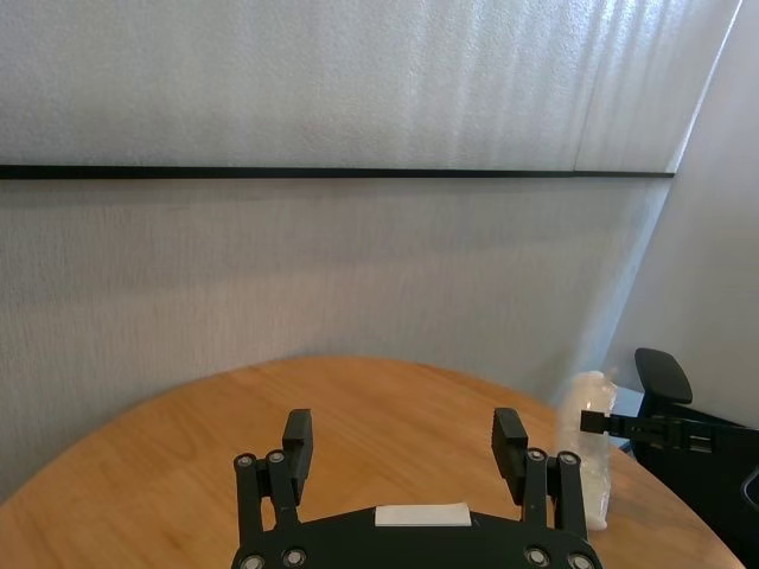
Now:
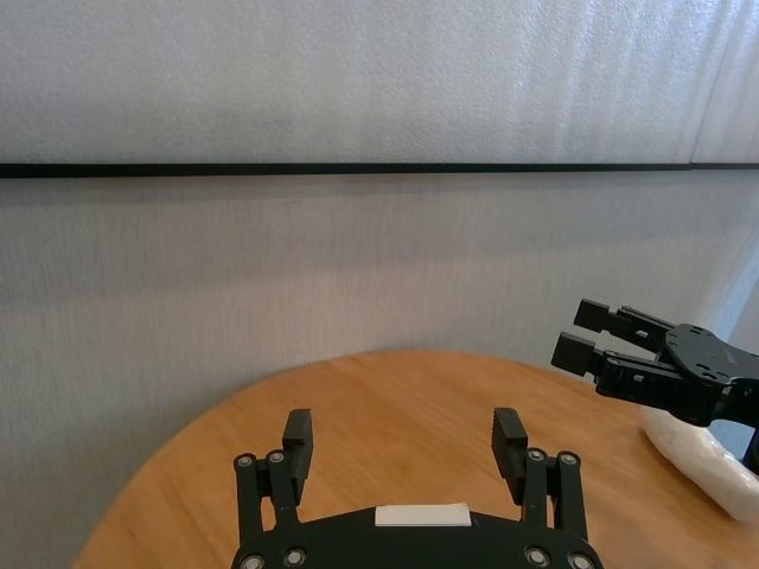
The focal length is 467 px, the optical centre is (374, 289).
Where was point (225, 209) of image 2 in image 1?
[101, 215]
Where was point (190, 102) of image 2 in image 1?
[49, 98]
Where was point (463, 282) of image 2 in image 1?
[366, 287]
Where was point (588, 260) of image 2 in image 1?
[487, 262]
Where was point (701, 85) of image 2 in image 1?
[579, 100]
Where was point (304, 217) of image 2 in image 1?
[192, 223]
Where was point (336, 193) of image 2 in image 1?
[227, 198]
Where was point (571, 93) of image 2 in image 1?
[462, 102]
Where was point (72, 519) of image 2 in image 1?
out of view
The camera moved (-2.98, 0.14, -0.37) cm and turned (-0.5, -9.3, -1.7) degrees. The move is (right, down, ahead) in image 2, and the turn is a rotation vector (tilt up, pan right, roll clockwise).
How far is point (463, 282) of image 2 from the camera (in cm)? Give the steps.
In image 1: (366, 287)
Lens distortion: small
Without the rotation = (366, 287) rotated by (0.5, 9.3, 1.7) degrees = (442, 284)
Disparity in x = 442 - 463 = -21 px
Pixels from centre = 442 - 374 = 68 px
Depth = (focal length * move right - pixels from centre * move ahead) / disparity = (467 * (-2.98) - 68 * (-0.37)) / (-21) = (-1391.66 - (-25.16)) / (-21) = -1366.5 / (-21) = 65.1 cm
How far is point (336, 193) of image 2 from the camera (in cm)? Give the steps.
In image 1: (227, 198)
Lens distortion: small
Without the rotation = (227, 198) rotated by (0.5, 9.3, 1.7) degrees = (309, 194)
Disparity in x = 309 - 336 = -27 px
Pixels from centre = 309 - 374 = -65 px
Depth = (focal length * move right - pixels from centre * move ahead) / disparity = (467 * (-2.98) - (-65) * (-0.37)) / (-27) = (-1391.66 - 24.05) / (-27) = -1415.71 / (-27) = 52.4 cm
